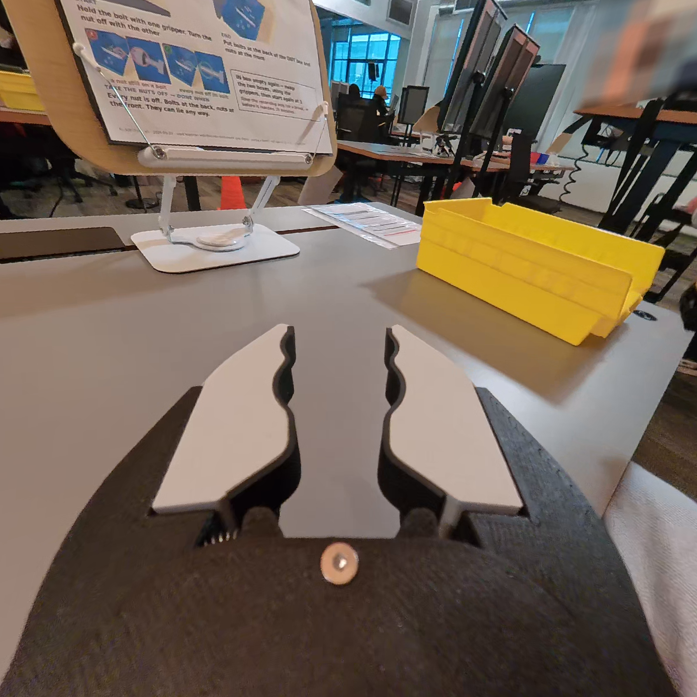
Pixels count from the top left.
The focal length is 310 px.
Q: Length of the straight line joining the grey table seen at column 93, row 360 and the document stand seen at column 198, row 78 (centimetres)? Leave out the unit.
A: 31.8
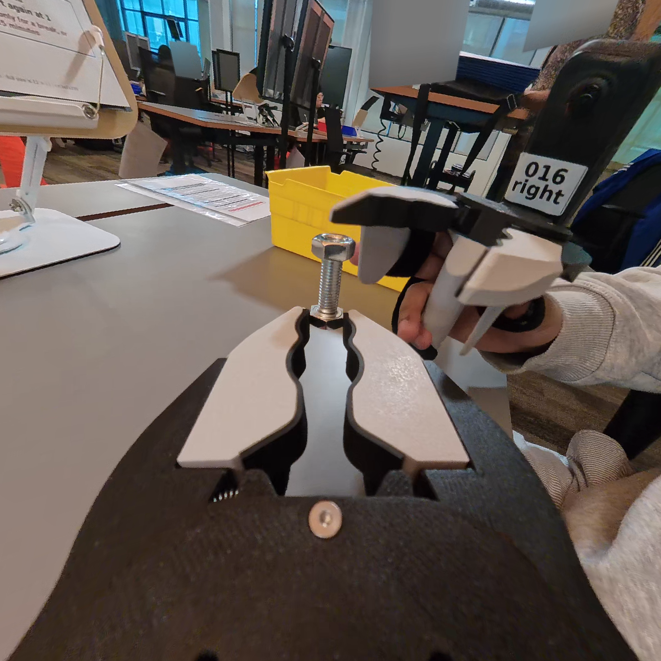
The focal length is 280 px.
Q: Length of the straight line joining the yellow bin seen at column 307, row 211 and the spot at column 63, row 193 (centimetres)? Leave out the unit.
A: 42.6
